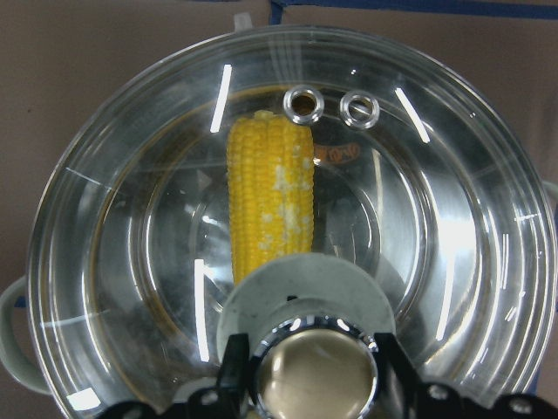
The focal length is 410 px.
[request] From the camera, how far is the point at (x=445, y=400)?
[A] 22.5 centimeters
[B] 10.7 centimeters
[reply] B
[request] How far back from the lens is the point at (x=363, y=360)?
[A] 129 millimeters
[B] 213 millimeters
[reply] A
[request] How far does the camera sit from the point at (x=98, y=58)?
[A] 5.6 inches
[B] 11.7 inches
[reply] B
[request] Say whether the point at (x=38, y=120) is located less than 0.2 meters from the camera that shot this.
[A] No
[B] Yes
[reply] A
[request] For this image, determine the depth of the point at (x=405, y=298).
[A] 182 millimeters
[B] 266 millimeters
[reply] B
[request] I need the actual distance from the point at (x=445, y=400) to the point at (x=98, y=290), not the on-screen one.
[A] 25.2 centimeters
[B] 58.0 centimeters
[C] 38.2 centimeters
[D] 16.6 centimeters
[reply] D
